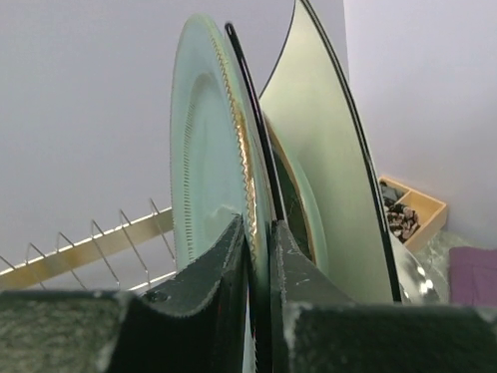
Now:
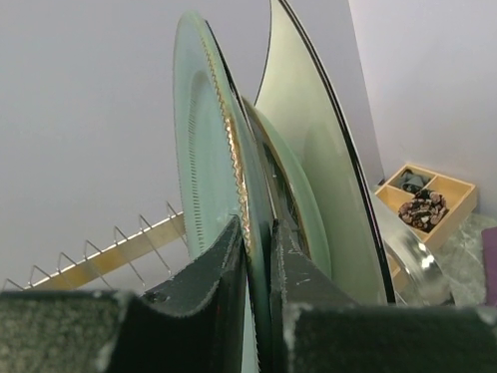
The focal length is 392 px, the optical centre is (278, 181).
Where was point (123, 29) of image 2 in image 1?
[116, 9]
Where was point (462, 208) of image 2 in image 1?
[432, 225]
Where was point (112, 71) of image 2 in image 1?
[100, 52]
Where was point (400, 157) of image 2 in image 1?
[377, 168]
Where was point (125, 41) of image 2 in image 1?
[117, 22]
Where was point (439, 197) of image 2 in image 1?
[412, 213]
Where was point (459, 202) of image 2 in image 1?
[430, 219]
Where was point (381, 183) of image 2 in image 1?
hidden
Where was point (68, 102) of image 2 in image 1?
[49, 80]
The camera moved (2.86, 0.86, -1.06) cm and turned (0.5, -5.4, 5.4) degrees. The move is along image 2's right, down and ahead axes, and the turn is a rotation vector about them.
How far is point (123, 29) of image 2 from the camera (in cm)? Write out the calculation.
In image 1: (116, 9)
Lens distortion: small
Without the rotation = (116, 9) rotated by (-0.5, 5.4, -5.4) degrees = (144, 33)
Parallax in x = 144 - 123 = 21 px
Pixels from centre = 144 - 278 = -134 px
Depth = (focal length * move right - pixels from centre * move ahead) / parallax = (392 * 2.86 - (-134) * (-1.06)) / 21 = (1121.12 - 142.04) / 21 = 979.08 / 21 = 46.6 cm
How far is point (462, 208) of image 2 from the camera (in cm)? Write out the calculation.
In image 1: (432, 225)
Lens distortion: small
Without the rotation = (432, 225) rotated by (-0.5, 5.4, -5.4) degrees = (480, 213)
Parallax in x = 480 - 462 = 18 px
Pixels from centre = 480 - 278 = 202 px
Depth = (focal length * move right - pixels from centre * move ahead) / parallax = (392 * 2.86 - 202 * (-1.06)) / 18 = (1121.12 - (-214.12)) / 18 = 1335.24 / 18 = 74.2 cm
